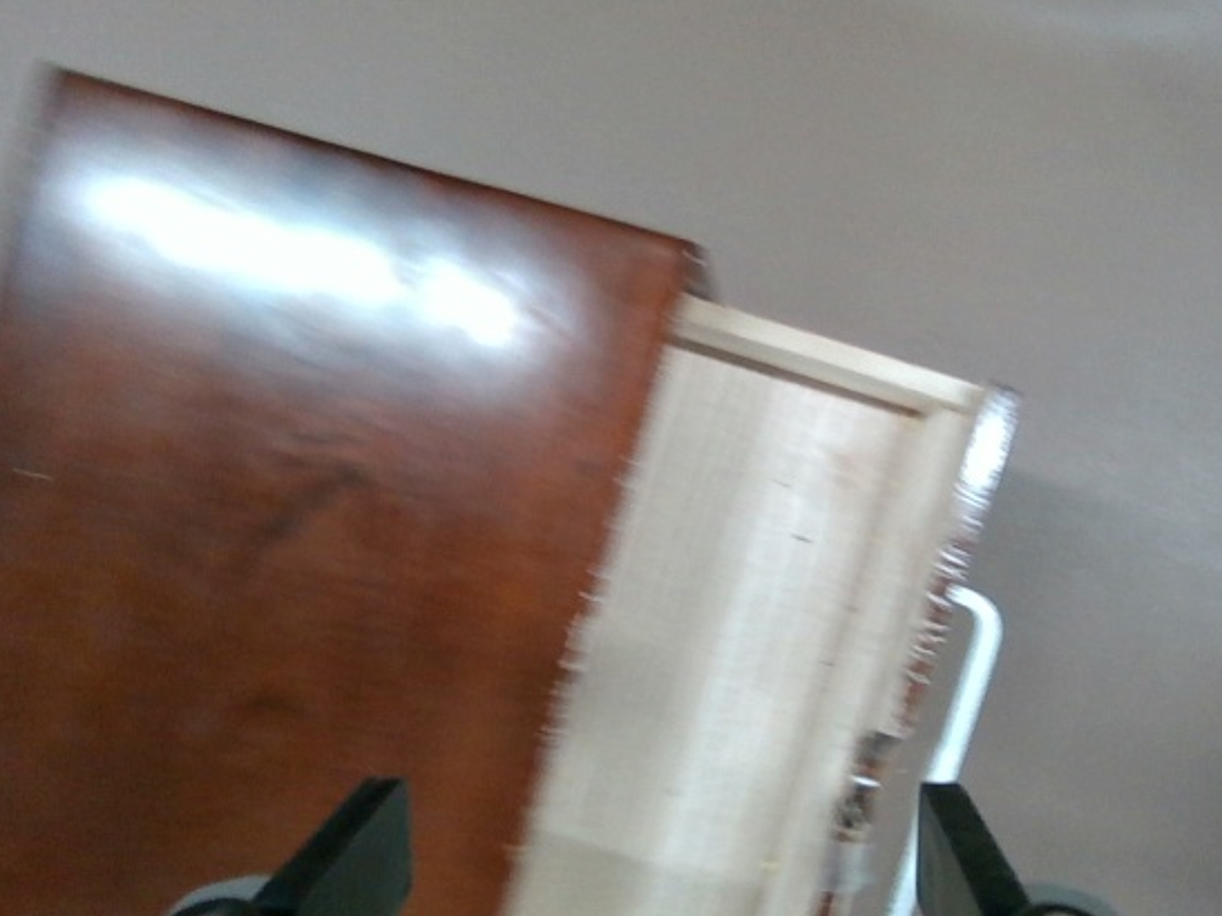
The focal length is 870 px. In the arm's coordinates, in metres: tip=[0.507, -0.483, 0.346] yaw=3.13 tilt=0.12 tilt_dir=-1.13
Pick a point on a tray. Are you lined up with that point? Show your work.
Tray: pixel (733, 691)
Spot straight below the gripper: (723, 643)
Error right in the picture ≈ 0.004 m
Error up in the picture ≈ -0.022 m
Picture right, in the arm's axes = (cos(yaw), sin(yaw)) = (cos(3.13), sin(3.13)) = (-1.000, 0.012)
Picture up, in the arm's axes = (-sin(yaw), cos(yaw)) = (-0.012, -1.000)
Move = error right × picture right + error up × picture up = 0.004 × (-1.000, 0.012) + (-0.022) × (-0.012, -1.000) = (-0.004, 0.022) m
Target = tip + move = (0.507, -0.483) + (-0.004, 0.022) = (0.503, -0.461) m
Distance to move = √((-0.004)² + 0.022²) = 0.022 m
Lined up (within 0.02 m)? 0.022 ≥ 0.02, so no
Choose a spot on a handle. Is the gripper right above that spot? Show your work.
Handle: pixel (957, 736)
Spot straight below the gripper: (723, 643)
Error right in the picture ≈ 0.131 m
Error up in the picture ≈ -0.076 m
Picture right, in the arm's axes = (cos(yaw), sin(yaw)) = (cos(3.13), sin(3.13)) = (-1.000, 0.012)
Picture up, in the arm's axes = (-sin(yaw), cos(yaw)) = (-0.012, -1.000)
Move = error right × picture right + error up × picture up = 0.131 × (-1.000, 0.012) + (-0.076) × (-0.012, -1.000) = (-0.130, 0.078) m
Target = tip + move = (0.507, -0.483) + (-0.130, 0.078) = (0.377, -0.405) m
Distance to move = √((-0.130)² + 0.078²) = 0.152 m
Lined up (within 0.02 m)? 0.152 ≥ 0.02, so no
